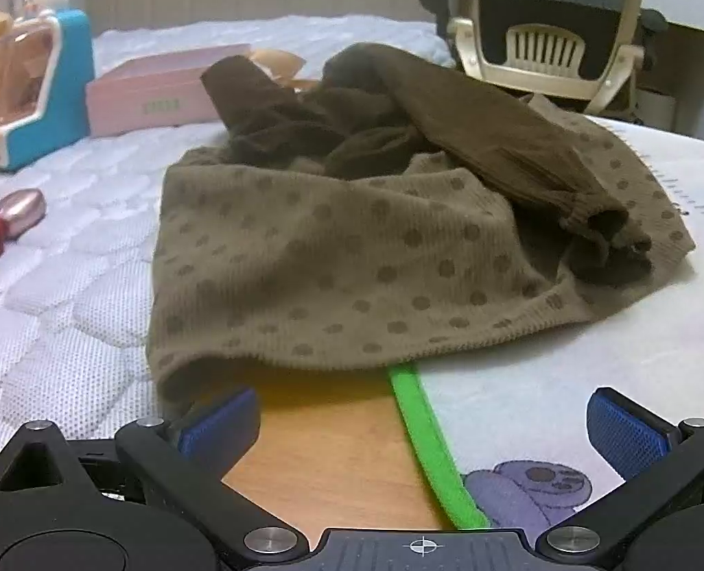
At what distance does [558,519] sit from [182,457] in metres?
0.138

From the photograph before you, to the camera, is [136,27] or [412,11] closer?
[412,11]

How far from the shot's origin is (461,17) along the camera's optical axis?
116.3cm

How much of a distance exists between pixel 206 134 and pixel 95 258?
0.256 meters

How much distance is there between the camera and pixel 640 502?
64mm

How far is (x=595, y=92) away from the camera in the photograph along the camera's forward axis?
107.3 cm

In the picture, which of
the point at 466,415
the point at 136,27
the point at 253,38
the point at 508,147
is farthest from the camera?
the point at 136,27

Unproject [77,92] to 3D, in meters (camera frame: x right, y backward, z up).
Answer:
(-0.357, -0.550, 0.237)

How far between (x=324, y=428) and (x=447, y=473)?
56 millimetres

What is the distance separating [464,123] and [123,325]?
0.886 feet

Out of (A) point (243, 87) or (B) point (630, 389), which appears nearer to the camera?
(B) point (630, 389)

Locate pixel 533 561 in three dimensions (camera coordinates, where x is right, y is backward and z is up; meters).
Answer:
(0.022, -0.055, -0.035)

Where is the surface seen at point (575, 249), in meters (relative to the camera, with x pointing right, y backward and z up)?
(0.123, -0.264, 0.020)

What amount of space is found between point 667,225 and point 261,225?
0.256 metres

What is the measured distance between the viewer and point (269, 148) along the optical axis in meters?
0.394

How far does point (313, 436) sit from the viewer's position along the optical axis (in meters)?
0.204

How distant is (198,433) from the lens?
4.16 inches

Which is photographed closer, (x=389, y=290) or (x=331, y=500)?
(x=331, y=500)

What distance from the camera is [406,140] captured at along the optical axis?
369mm

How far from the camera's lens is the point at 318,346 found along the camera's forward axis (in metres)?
0.230

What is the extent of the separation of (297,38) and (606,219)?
1.080 meters

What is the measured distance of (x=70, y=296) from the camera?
29.4 centimetres

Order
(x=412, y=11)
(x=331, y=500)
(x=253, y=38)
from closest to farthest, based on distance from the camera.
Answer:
(x=331, y=500) < (x=253, y=38) < (x=412, y=11)
